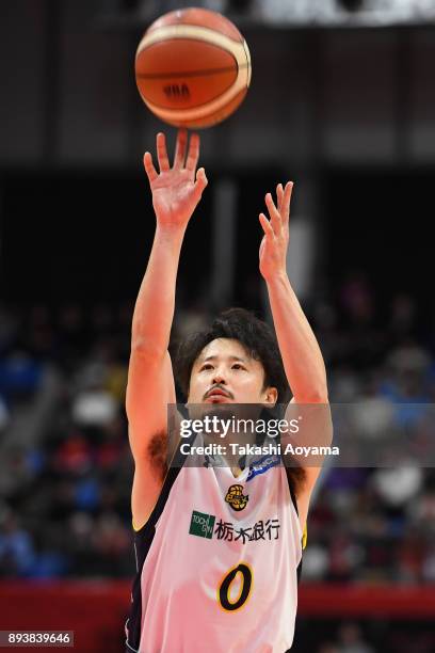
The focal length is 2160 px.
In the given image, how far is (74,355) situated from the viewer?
30.5 meters

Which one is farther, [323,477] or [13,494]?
[13,494]

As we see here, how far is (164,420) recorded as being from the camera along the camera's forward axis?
23.0ft

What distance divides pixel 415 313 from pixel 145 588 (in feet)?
82.1

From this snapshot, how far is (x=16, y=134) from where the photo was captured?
32.3 m

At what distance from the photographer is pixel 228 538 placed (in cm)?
696

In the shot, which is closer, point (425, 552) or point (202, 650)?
point (202, 650)

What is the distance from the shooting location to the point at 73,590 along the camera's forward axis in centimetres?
1774

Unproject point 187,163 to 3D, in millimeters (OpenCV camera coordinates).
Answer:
(-102, -545, 7235)

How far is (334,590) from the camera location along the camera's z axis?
58.2 feet

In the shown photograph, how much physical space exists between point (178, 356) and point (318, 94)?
945 inches

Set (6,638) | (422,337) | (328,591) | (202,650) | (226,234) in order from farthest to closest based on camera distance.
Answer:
(226,234)
(422,337)
(328,591)
(6,638)
(202,650)

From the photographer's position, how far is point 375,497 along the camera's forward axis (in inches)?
870

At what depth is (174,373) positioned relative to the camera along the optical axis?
7.76m

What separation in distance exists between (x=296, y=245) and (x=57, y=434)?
229 inches

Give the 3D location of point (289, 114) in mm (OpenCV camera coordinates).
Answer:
(1052, -3093, 31540)

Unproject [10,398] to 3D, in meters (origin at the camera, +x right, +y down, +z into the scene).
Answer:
(-2.80, 0.97, 29.18)

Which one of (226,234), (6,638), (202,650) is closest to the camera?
(202,650)

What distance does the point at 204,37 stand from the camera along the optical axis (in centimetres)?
819

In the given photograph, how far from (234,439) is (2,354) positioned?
2315 cm

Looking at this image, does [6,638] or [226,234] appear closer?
[6,638]

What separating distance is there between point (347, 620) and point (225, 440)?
1094cm

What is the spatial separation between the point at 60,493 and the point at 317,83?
10.1m
